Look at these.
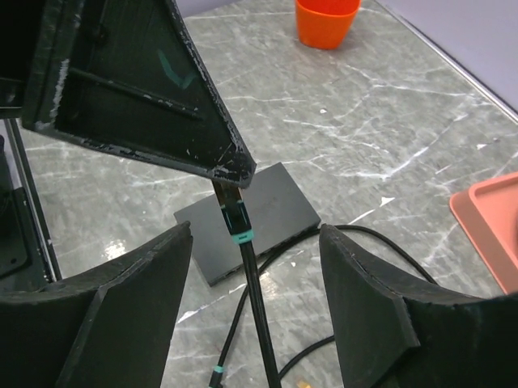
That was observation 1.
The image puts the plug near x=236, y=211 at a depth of 16 cm.
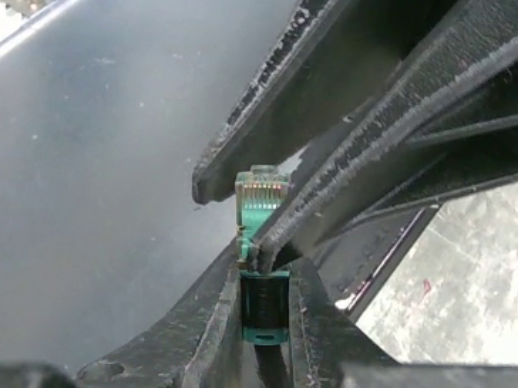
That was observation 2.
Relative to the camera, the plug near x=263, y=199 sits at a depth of 12 cm.
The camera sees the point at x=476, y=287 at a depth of 48 cm.
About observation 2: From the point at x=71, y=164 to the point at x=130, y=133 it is 7 cm.
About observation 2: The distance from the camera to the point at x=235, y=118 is 12 cm.
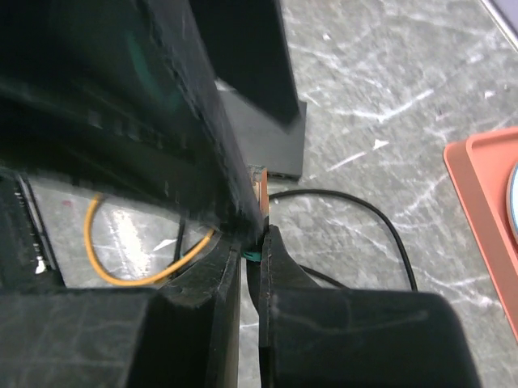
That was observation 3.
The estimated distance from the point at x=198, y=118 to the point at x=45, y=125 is 4 cm.
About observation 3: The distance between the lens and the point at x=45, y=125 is 7 cm.
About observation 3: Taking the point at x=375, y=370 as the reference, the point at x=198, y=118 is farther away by 4 cm.
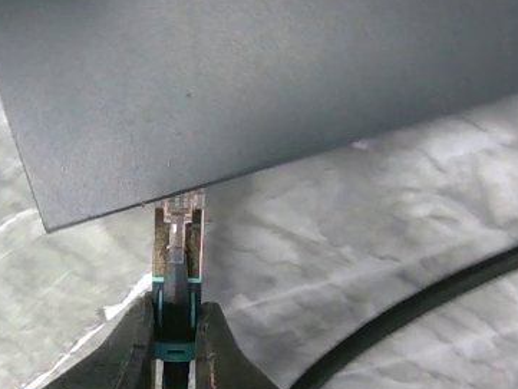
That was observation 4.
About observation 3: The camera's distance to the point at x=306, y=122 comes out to 42 cm.
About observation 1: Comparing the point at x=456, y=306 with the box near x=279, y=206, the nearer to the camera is the point at x=456, y=306.
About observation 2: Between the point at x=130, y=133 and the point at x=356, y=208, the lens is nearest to the point at x=356, y=208.
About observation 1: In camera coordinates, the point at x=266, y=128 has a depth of 50 cm.
